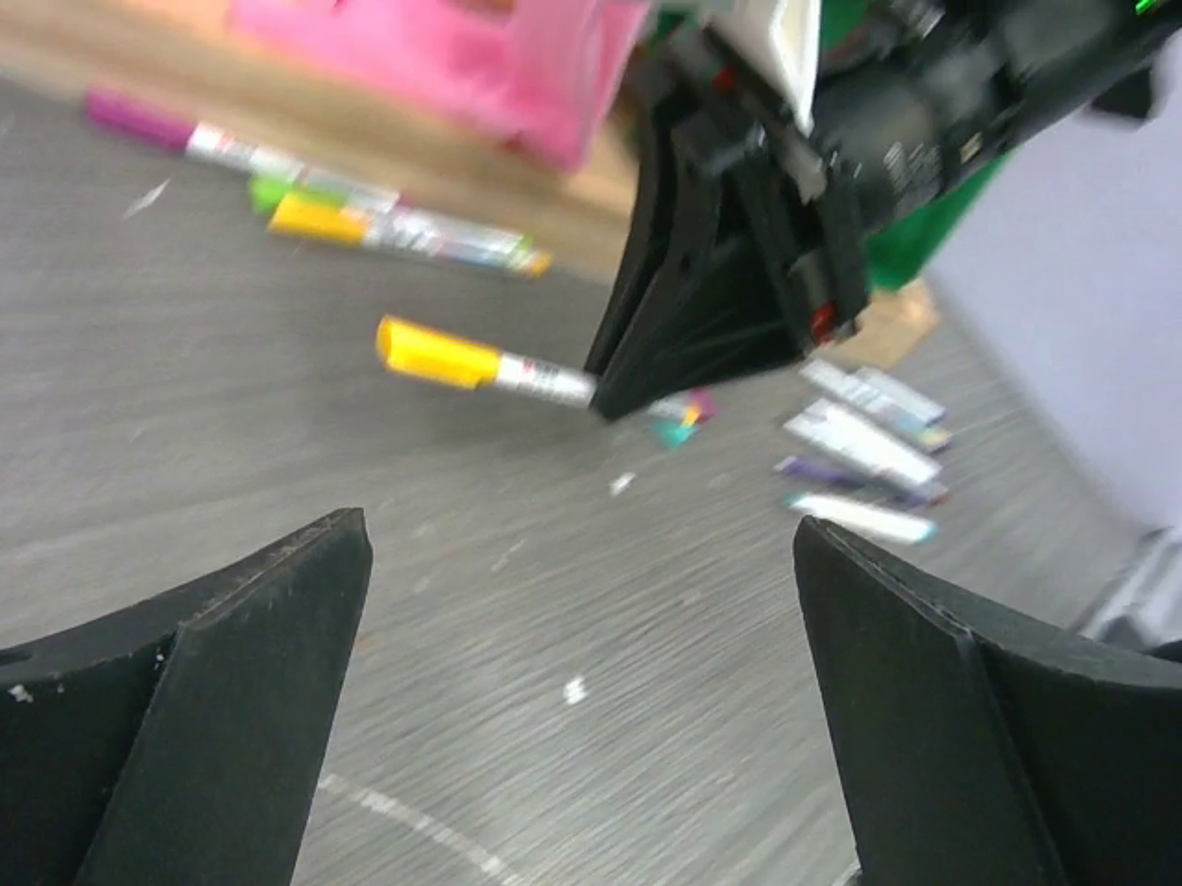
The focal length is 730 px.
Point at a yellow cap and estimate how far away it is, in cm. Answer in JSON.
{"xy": [412, 349], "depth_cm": 22.9}
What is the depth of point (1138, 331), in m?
0.630
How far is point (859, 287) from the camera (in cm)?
22.7
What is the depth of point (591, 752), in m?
0.268
